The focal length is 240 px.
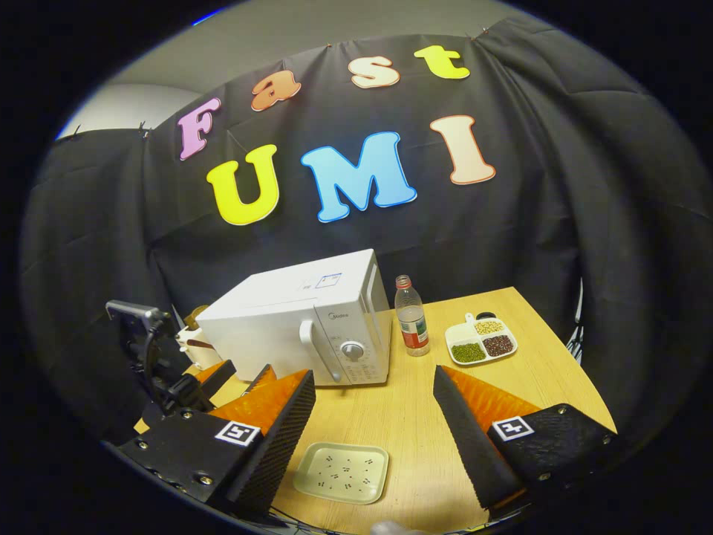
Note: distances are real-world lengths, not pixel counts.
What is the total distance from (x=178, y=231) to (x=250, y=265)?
41.1cm

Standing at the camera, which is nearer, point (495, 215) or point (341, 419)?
point (341, 419)

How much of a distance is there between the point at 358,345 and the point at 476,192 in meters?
0.656

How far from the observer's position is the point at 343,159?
0.730 metres

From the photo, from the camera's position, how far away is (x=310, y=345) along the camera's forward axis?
1.242 feet

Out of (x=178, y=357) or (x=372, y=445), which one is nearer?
(x=372, y=445)

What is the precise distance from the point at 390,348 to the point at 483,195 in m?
0.618

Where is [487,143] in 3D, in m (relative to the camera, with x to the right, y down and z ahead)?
(0.441, -0.490, 0.623)

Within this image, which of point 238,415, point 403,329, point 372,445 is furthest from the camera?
point 403,329

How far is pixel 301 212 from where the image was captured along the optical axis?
31.33 inches

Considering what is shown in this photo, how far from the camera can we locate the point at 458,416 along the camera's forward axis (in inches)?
3.43

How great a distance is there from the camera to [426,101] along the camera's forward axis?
623mm

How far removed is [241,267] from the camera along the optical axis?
2.882ft

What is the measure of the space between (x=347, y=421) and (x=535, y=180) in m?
0.957

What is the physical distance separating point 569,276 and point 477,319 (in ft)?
1.558

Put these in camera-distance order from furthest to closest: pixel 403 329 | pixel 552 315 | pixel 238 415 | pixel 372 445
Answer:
pixel 552 315 > pixel 403 329 > pixel 372 445 > pixel 238 415

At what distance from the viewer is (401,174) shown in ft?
2.356

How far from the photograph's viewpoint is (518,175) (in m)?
0.623

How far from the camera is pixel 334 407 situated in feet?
1.312

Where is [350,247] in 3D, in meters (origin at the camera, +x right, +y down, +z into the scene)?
(-0.022, -0.079, 0.806)

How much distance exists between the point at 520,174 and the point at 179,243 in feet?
4.519

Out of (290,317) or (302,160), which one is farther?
(302,160)

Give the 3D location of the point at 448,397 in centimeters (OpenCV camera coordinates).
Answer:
(5.0, 8.2, 10.7)
